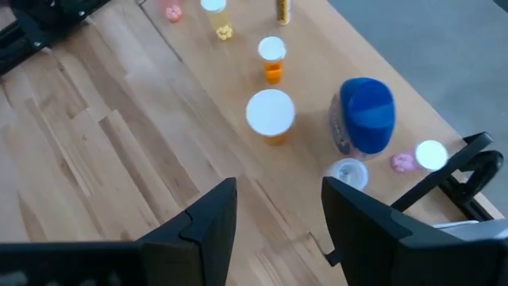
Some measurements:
Does the white cap located at (271, 114) measure less than 2 centimetres from side to side? Answer yes or no. -> no
For my lab report, what is the width of the broad white lid located at (431, 153)? Report lengths in centimetres. No need to be exact. Leave out the unit. -> 3
What's the depth of the white cap located at (271, 114) in this frame? Report lengths in centimetres. No need to be exact. Leave out the unit. -> 24
